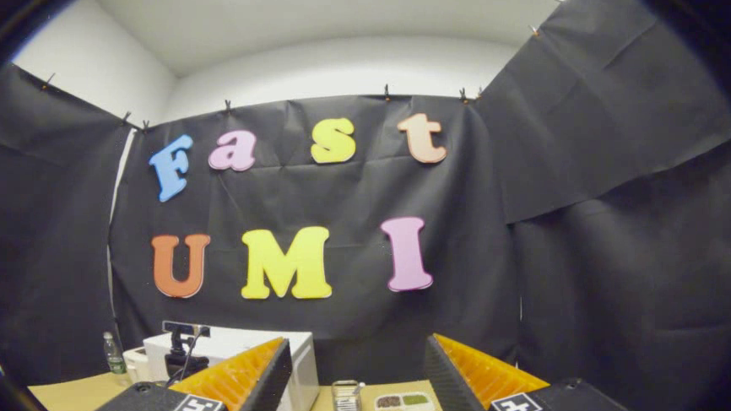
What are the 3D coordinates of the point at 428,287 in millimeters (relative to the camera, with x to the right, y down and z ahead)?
(251, 357, 1003)

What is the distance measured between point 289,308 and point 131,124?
148.6 cm

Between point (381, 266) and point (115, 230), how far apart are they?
1342 mm

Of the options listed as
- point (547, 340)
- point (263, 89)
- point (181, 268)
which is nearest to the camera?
point (547, 340)

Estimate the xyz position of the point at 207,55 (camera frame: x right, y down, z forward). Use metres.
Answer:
(-1.409, -1.658, 1.837)

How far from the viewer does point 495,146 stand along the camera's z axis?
111.5 cm

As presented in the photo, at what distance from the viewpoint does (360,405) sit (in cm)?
55.7

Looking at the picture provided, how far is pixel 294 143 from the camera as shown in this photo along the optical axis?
120.5 centimetres

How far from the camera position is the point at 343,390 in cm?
62.0

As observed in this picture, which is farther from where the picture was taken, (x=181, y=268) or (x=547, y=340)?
(x=181, y=268)

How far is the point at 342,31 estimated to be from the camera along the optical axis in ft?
6.462

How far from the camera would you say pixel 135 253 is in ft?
3.071

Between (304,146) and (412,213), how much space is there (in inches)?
23.14

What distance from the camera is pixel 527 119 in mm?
877

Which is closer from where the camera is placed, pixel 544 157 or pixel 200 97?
pixel 544 157

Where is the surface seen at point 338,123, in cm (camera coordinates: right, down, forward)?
(-12.4, -44.5, 124.5)

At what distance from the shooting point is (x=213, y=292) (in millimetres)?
951

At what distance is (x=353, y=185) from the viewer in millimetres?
1153

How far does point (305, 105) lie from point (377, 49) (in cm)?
110.3

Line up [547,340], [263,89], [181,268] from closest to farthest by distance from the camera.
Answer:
1. [547,340]
2. [181,268]
3. [263,89]

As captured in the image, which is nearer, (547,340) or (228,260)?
(547,340)

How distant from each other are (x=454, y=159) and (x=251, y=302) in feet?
3.593

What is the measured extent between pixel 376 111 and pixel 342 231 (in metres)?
0.696
